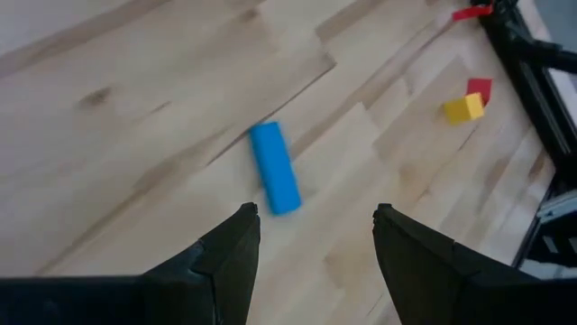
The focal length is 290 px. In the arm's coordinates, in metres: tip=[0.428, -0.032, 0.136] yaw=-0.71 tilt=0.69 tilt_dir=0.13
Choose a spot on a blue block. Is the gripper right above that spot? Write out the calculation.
Blue block: at (269, 145)
Going straight down, the gripper lands at: (219, 211)
Offset right in the image ≈ 0.035 m
Offset up in the image ≈ 0.053 m
Image right, in the arm's axes = (cos(yaw), sin(yaw)) = (cos(-0.71), sin(-0.71)) = (0.758, -0.652)
Image up, in the arm's axes = (-sin(yaw), cos(yaw)) = (0.652, 0.758)
Move = offset right * image right + offset up * image up = 0.035 * (0.758, -0.652) + 0.053 * (0.652, 0.758) = (0.061, 0.017) m
Target = tip + move = (0.428, -0.032) + (0.061, 0.017) = (0.489, -0.015) m
Distance to move = sqrt(0.061^2 + 0.017^2) = 0.063 m
Lined up (within 0.02 m)? 0.063 >= 0.02, so no
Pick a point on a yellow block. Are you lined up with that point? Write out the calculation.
Yellow block: at (463, 109)
Going straight down, the gripper lands at: (219, 211)
Offset right in the image ≈ 0.284 m
Offset up in the image ≈ 0.119 m
Image right, in the arm's axes = (cos(yaw), sin(yaw)) = (cos(-0.71), sin(-0.71)) = (0.758, -0.652)
Image up, in the arm's axes = (-sin(yaw), cos(yaw)) = (0.652, 0.758)
Move = offset right * image right + offset up * image up = 0.284 * (0.758, -0.652) + 0.119 * (0.652, 0.758) = (0.293, -0.095) m
Target = tip + move = (0.428, -0.032) + (0.293, -0.095) = (0.721, -0.127) m
Distance to move = sqrt(0.293^2 + (-0.095)^2) = 0.308 m
Lined up (within 0.02 m)? 0.308 >= 0.02, so no
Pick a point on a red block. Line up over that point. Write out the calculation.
Red block: at (480, 85)
Going straight down, the gripper lands at: (219, 211)
Offset right in the image ≈ 0.344 m
Offset up in the image ≈ 0.166 m
Image right, in the arm's axes = (cos(yaw), sin(yaw)) = (cos(-0.71), sin(-0.71)) = (0.758, -0.652)
Image up, in the arm's axes = (-sin(yaw), cos(yaw)) = (0.652, 0.758)
Move = offset right * image right + offset up * image up = 0.344 * (0.758, -0.652) + 0.166 * (0.652, 0.758) = (0.369, -0.098) m
Target = tip + move = (0.428, -0.032) + (0.369, -0.098) = (0.797, -0.130) m
Distance to move = sqrt(0.369^2 + (-0.098)^2) = 0.382 m
Lined up to begin with (within 0.02 m)? 0.382 >= 0.02, so no
